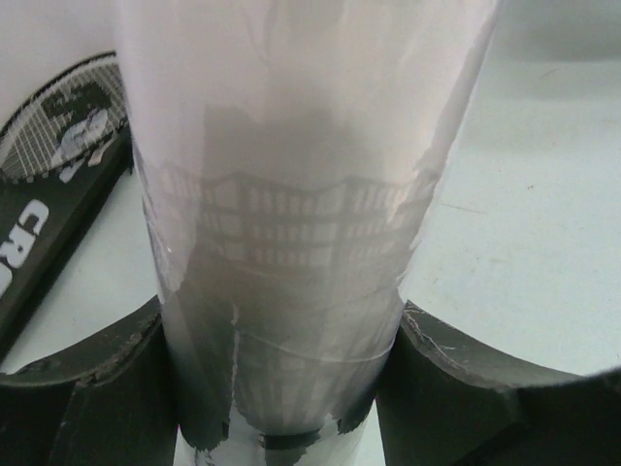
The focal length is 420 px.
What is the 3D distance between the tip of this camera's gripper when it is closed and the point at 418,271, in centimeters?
17.9

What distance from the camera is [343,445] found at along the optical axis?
10.7 cm

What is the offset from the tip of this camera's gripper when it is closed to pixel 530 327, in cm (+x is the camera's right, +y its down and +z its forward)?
(14.6, 4.1, 11.5)

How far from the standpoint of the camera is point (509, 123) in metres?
0.346

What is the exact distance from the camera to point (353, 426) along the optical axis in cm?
10.3

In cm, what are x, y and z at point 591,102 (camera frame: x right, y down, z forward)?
(21.9, -10.2, 33.3)

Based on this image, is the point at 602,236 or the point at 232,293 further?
the point at 602,236

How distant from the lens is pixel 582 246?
28.0 cm

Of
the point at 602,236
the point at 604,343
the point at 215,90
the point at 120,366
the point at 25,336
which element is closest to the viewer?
the point at 215,90

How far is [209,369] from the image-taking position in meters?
0.079

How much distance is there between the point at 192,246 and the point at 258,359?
0.025 metres

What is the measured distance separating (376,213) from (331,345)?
2.7cm

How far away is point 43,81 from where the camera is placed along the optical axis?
0.602m

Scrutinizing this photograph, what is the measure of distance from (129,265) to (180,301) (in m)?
0.359

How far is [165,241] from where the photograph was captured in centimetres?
6.4

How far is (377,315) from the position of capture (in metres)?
0.078

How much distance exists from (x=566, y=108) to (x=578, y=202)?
0.090 m

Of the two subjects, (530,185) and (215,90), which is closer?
(215,90)

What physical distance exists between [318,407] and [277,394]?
10 millimetres

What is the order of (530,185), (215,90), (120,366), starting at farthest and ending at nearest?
1. (530,185)
2. (120,366)
3. (215,90)

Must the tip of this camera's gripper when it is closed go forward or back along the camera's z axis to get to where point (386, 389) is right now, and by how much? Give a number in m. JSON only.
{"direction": "back", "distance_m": 0.039}

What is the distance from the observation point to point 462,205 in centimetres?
32.1

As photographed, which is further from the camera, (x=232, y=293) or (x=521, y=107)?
(x=521, y=107)

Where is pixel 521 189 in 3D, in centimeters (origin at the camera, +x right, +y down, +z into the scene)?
(15.5, -3.2, 31.3)

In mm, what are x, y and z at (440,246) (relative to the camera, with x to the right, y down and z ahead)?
(94, 10, 310)

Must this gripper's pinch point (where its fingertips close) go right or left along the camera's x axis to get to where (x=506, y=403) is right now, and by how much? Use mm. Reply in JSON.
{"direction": "right", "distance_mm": 33}

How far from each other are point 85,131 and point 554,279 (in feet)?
1.761
